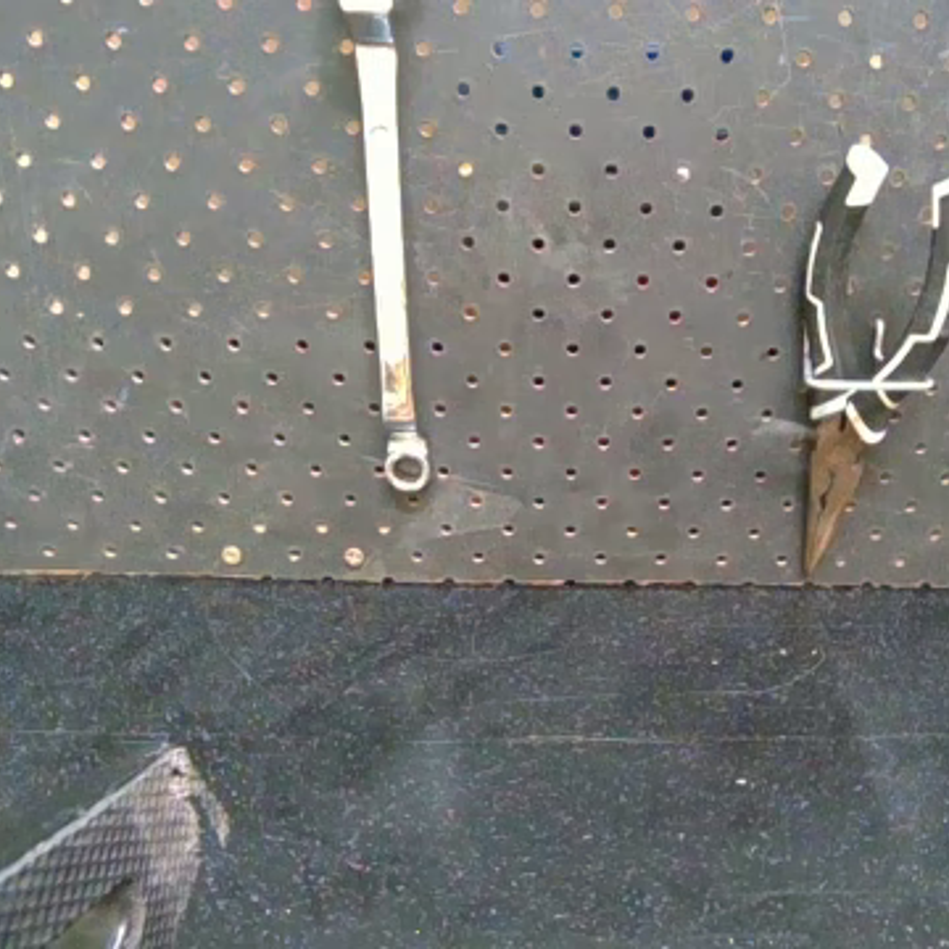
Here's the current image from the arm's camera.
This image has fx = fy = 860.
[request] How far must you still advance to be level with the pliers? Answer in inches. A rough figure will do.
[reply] 10 inches.
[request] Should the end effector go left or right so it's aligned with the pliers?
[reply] Right.
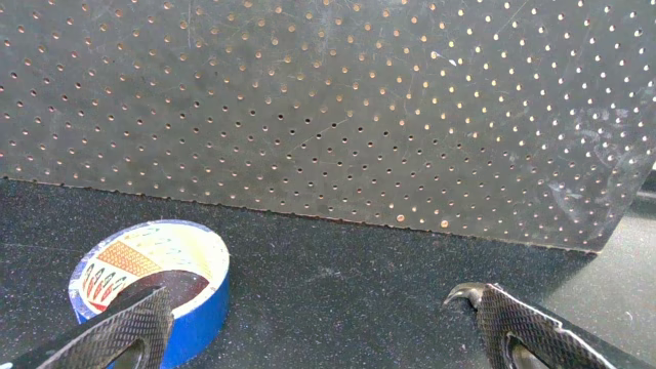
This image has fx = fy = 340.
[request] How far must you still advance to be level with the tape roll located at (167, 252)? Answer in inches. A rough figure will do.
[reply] 5 inches.
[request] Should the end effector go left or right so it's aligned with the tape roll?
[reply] Left.
